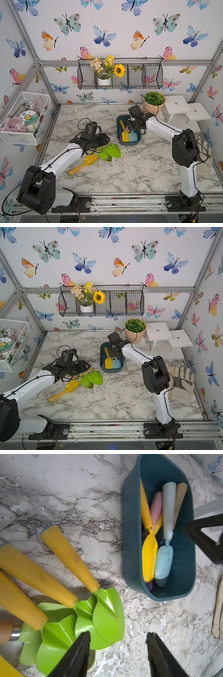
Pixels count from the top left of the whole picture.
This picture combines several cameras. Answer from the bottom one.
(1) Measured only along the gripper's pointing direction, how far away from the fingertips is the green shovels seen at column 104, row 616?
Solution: 0.075 meters.
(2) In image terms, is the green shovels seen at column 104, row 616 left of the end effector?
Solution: Yes.
